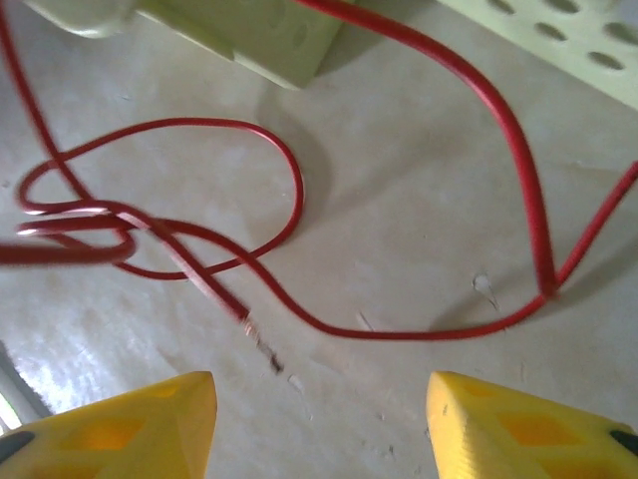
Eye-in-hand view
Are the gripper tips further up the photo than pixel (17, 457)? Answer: yes
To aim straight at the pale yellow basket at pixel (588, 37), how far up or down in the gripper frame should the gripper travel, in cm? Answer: up: 7.6
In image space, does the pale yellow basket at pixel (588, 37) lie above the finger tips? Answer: yes
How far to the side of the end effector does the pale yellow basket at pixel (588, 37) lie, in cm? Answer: right: 6.1
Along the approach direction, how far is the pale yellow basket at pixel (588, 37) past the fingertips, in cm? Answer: 3.1
